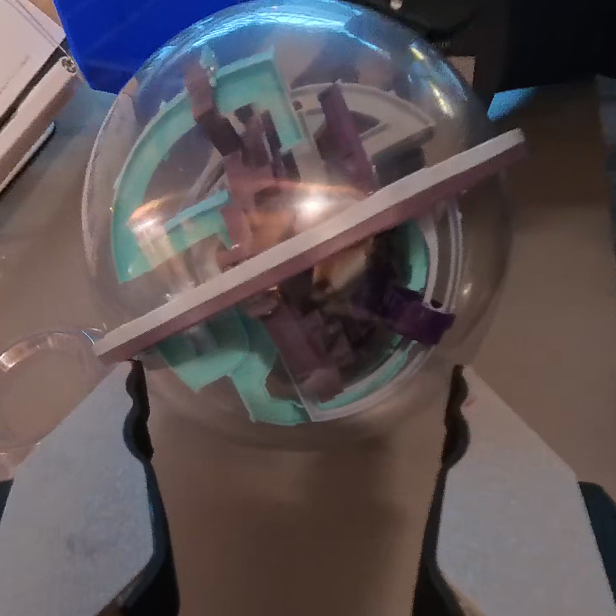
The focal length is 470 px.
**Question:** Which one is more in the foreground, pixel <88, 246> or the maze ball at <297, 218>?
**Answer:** The maze ball at <297, 218>.

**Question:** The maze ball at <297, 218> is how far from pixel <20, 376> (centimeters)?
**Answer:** 25.8 centimeters.

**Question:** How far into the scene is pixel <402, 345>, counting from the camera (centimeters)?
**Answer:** 13.2 centimeters.

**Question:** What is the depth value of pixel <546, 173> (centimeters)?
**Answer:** 32.1 centimeters.

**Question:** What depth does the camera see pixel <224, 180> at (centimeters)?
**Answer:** 13.2 centimeters.

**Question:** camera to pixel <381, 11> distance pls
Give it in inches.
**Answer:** 10.0 inches.

